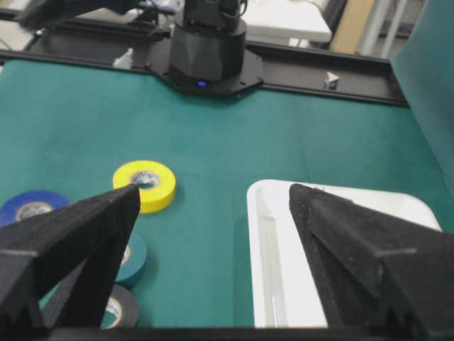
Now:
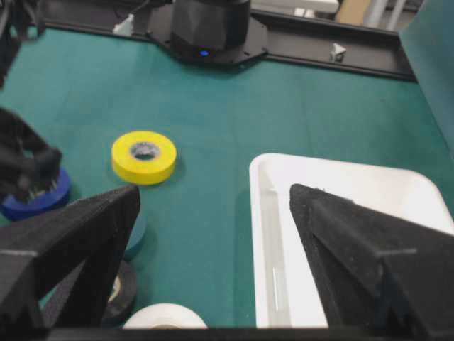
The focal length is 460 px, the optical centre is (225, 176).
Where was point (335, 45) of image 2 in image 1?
[328, 74]
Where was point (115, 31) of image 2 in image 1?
[115, 65]
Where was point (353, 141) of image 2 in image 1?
[348, 166]
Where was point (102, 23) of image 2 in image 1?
[102, 57]
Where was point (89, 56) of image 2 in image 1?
[90, 89]
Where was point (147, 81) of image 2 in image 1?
[147, 112]
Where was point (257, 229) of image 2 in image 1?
[256, 254]
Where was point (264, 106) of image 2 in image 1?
[261, 134]
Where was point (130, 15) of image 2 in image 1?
[130, 49]
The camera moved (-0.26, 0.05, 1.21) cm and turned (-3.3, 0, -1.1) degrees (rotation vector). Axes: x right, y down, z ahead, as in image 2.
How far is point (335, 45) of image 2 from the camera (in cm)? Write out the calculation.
Same point in image 1: (328, 74)
Lens distortion: small
Corrected for the turn = (328, 74) rotated by (3.3, 0, 1.1) degrees = (332, 48)
Shift in x = 332 - 335 = -3 px, too small to triangulate
Estimated depth ~ 82.0 cm
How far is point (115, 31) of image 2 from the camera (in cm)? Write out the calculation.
Same point in image 1: (115, 65)
Lens distortion: small
Corrected for the turn = (115, 65) rotated by (3.3, 0, 1.1) degrees = (116, 34)
Shift in y = 34 - 31 = 3 px, too small to triangulate
Estimated depth ~ 74.2 cm
